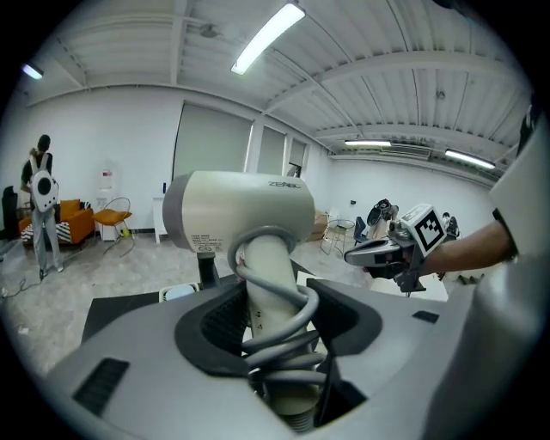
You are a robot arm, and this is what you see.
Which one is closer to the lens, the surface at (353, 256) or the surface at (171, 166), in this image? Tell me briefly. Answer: The surface at (353, 256), by the look of it.
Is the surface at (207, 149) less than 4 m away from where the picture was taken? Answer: Yes.
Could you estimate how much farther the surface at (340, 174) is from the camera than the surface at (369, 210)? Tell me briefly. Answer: The gap is 0.66 m.
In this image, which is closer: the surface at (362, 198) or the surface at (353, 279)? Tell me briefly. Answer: The surface at (353, 279).
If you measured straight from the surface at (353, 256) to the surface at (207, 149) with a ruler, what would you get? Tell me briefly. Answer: That's roughly 2.89 m.
